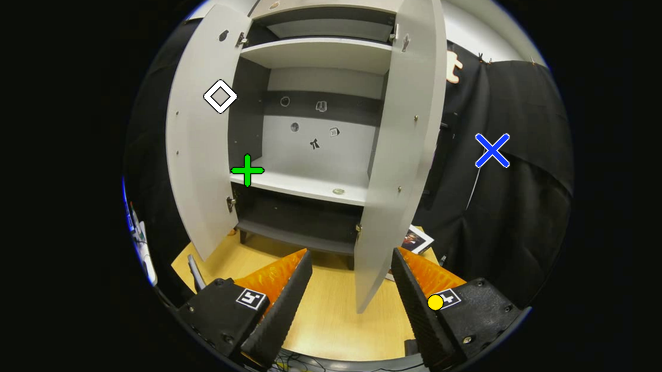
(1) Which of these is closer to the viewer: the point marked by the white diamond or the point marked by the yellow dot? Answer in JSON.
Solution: {"result": "point marked by the yellow dot"}
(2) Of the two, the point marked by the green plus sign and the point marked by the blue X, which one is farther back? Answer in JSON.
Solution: {"result": "point marked by the blue X"}
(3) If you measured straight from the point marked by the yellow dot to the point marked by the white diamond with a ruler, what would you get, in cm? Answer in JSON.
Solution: {"result_cm": 57.4}
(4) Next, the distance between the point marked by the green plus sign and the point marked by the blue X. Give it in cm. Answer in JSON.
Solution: {"result_cm": 121.3}
